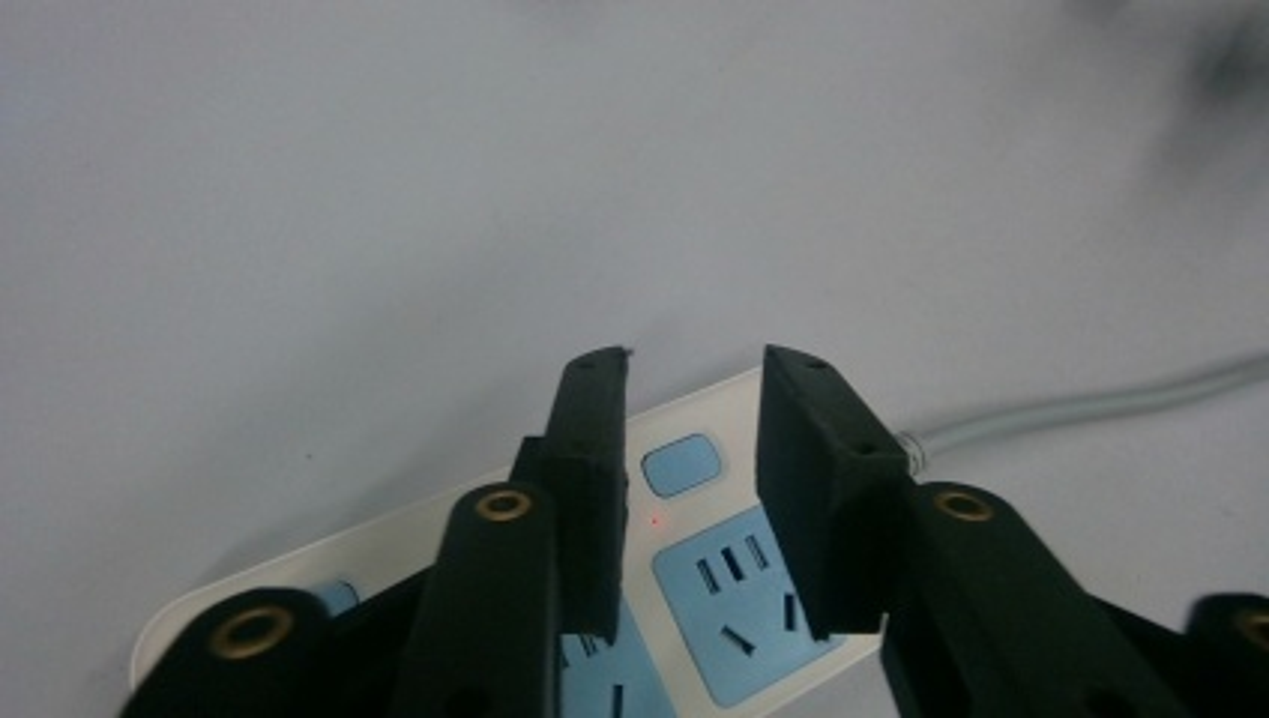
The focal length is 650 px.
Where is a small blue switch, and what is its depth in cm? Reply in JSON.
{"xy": [677, 462], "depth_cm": 15.7}
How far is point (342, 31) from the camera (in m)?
0.236
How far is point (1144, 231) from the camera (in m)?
0.249
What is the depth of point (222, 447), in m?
0.171
